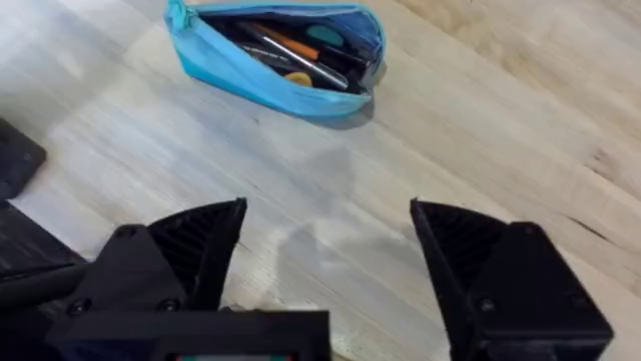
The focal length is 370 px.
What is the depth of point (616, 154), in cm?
41.0
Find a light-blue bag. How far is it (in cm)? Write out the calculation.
Location: (214, 60)
Edges: (179, 57), (382, 61)
Size in the image = √((382 - 179)² + (61 - 57)²) = 203 px
Actual size ≈ 22.1 cm
Distance = focal length × actual size / size in the image = 370 × 22.1 / 203 = 40.3 cm
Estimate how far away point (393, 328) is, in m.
0.398
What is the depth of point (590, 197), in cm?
40.6
